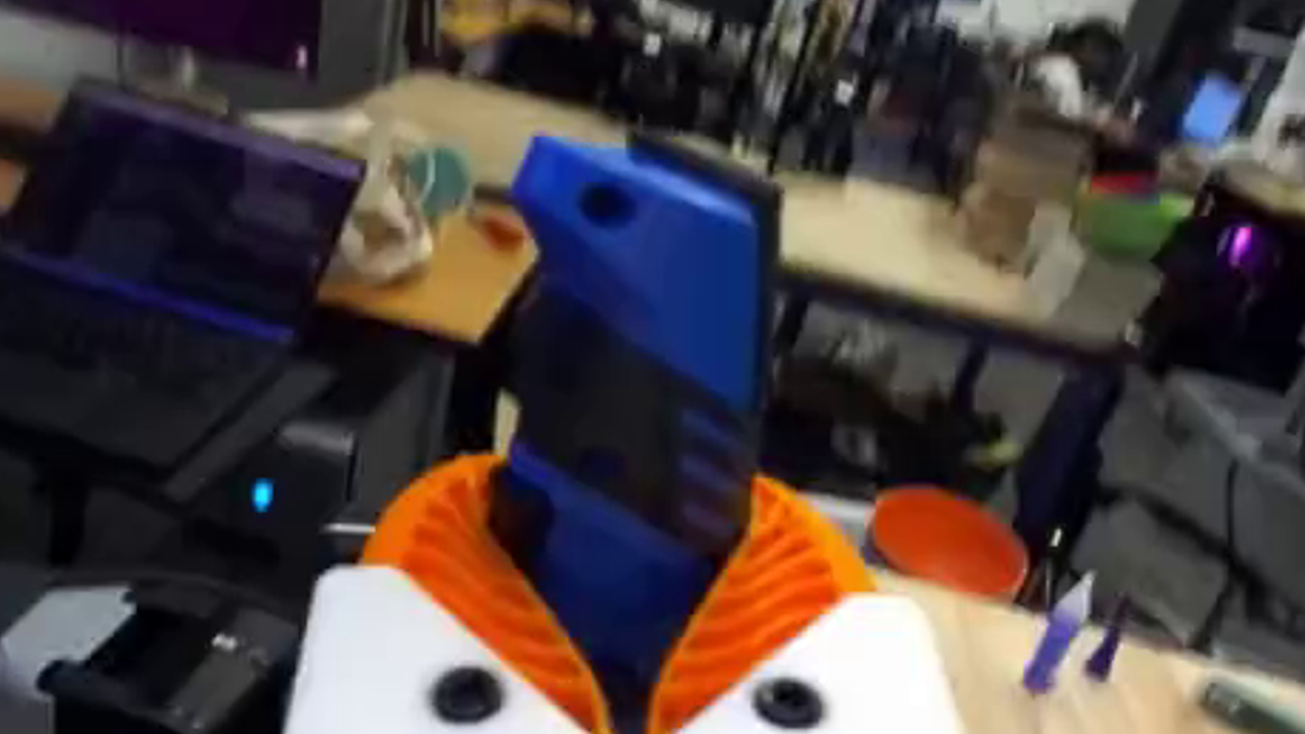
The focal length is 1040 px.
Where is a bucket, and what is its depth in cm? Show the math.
Location: (948, 539)
Endpoints: (872, 514), (1028, 566)
Size in pixels = √((1028 - 872)² + (566 - 514)²) = 164 px
Physical size ≈ 15.1 cm
Distance from the camera = focal length · physical size / size in pixels = 1040 · 15.1 / 164 = 95.8 cm
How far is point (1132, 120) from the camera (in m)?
4.34
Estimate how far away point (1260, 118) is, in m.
4.39
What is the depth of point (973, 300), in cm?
210.8
